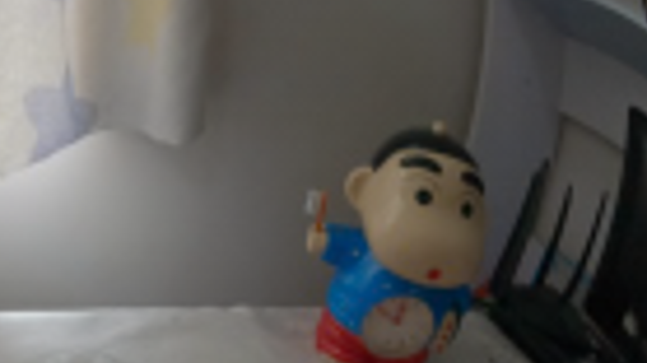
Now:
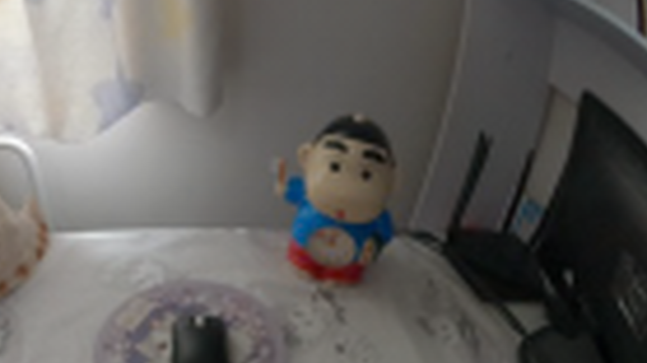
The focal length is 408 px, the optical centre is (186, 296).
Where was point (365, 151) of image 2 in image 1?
[463, 173]
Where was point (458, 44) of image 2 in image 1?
[478, 69]
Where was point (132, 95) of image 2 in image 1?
[81, 119]
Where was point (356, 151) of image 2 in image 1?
[452, 172]
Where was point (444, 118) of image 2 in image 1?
hidden
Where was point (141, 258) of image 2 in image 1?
[91, 355]
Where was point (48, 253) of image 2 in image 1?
out of view
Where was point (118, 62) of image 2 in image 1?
[66, 66]
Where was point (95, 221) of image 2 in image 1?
[26, 297]
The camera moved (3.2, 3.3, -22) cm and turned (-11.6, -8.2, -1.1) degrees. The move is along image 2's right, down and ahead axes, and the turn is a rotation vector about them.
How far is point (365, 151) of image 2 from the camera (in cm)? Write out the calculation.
In image 1: (463, 173)
Lens distortion: too large to triangulate
Depth by eye: about 39.9 cm
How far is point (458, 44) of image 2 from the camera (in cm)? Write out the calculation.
In image 1: (478, 69)
Lens distortion: too large to triangulate
Depth by eye: about 51.9 cm
